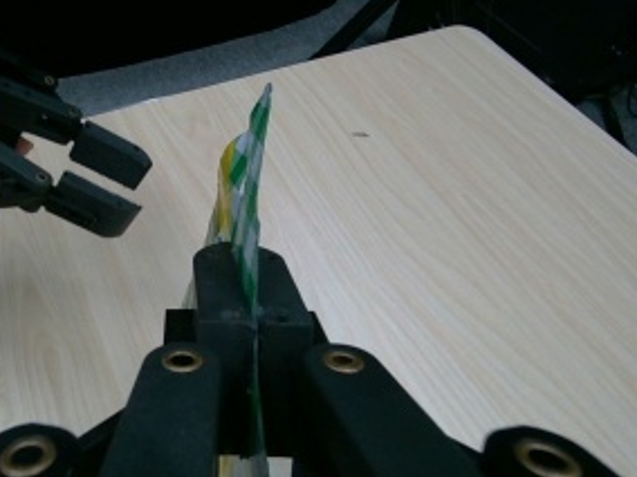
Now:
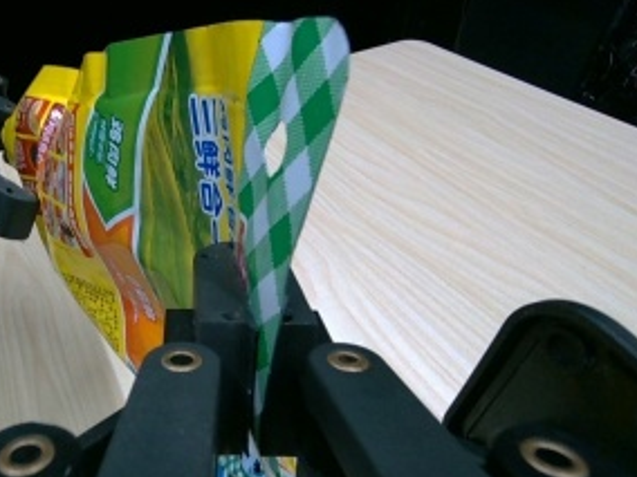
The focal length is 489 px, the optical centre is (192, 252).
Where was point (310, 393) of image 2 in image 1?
on the gripper
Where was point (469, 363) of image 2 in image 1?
hidden
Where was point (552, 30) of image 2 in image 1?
out of view
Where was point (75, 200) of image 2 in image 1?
hidden
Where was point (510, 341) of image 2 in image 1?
on the gripper
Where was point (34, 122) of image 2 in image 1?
moved
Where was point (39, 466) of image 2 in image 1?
on the gripper
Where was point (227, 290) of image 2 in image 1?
on the gripper
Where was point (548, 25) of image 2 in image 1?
out of view
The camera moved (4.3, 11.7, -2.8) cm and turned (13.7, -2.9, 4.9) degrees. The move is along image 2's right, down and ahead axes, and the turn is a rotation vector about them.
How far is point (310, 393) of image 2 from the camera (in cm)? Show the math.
Match in image 1: it moves with the camera, so can't triangulate
Estimated depth ≈ 7.2 cm
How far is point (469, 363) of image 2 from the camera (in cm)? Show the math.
Match in image 1: hidden, so can't triangulate
Estimated depth ≈ 26.7 cm
